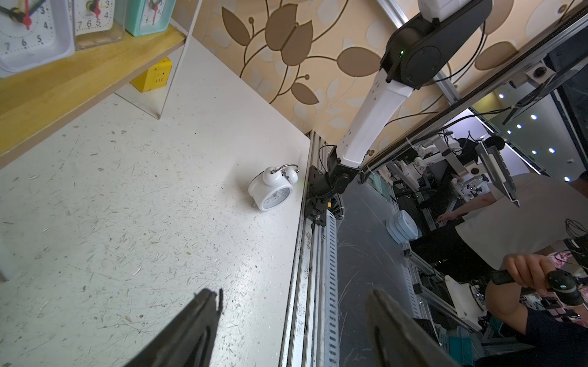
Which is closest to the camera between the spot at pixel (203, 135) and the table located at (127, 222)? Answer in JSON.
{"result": "table located at (127, 222)"}
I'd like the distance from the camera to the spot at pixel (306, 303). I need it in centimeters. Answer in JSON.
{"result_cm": 39.7}
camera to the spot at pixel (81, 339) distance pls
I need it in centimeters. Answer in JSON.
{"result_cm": 20.6}
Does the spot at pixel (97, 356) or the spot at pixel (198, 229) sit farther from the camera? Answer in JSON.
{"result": "spot at pixel (198, 229)"}
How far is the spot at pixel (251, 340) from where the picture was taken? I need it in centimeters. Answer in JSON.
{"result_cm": 30.5}
